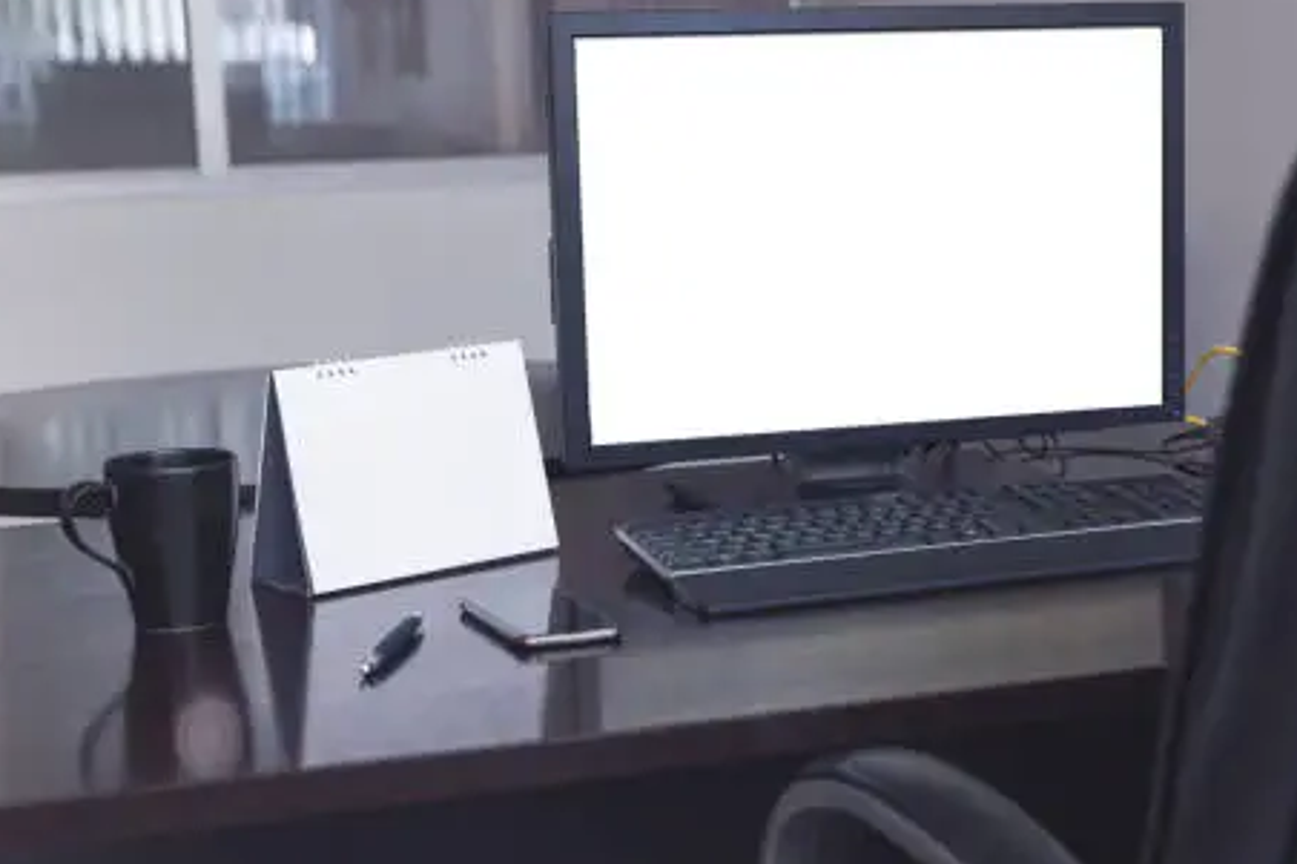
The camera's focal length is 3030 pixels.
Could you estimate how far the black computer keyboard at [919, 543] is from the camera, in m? 2.140
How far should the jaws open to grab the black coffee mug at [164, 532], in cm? 10.1
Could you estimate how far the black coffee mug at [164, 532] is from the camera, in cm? 202.3
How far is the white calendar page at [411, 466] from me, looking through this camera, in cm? 219.3
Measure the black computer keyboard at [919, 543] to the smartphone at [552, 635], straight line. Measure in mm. 295
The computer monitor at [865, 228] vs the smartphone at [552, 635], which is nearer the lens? smartphone
